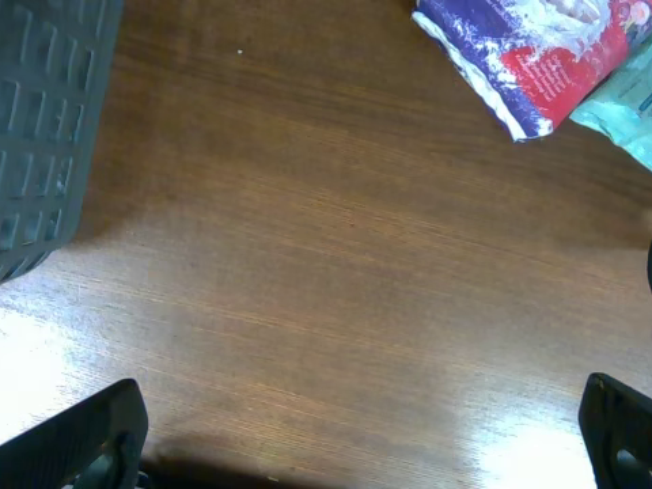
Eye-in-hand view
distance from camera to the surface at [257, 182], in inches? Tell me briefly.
The depth of the surface at [257, 182] is 14.0 in.
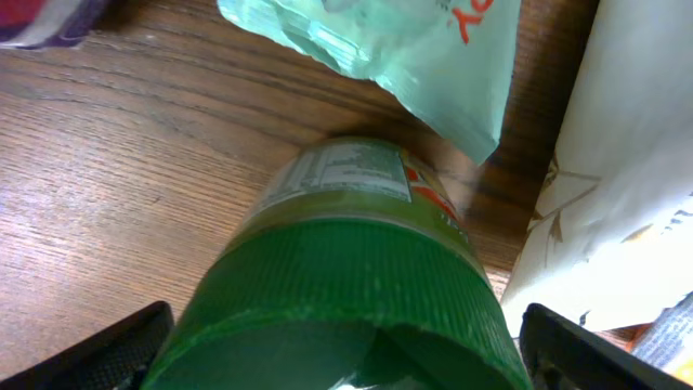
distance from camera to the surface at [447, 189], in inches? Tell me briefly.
The depth of the surface at [447, 189] is 4.9 in.
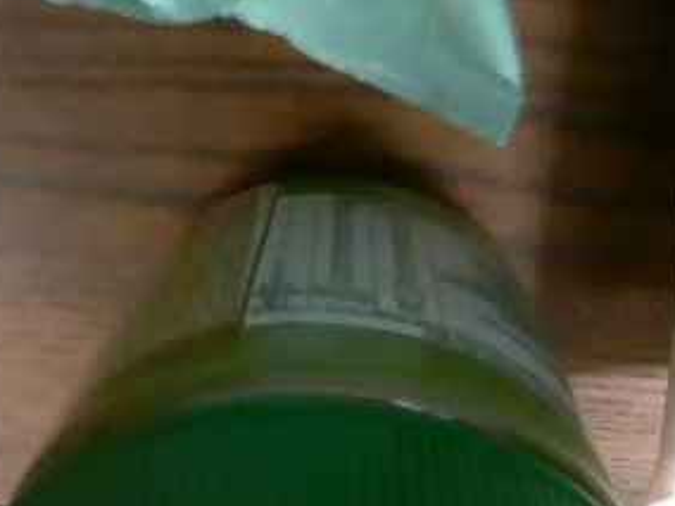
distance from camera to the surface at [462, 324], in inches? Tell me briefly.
The depth of the surface at [462, 324] is 3.6 in.
